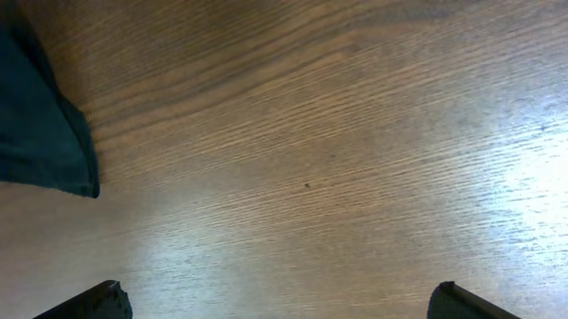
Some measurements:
displacement to the shirt @ (15,119), fingertip origin, gripper axes
Answer in centimetres. Positive means right and down and forward.
[-19.8, -1.1, 16.5]
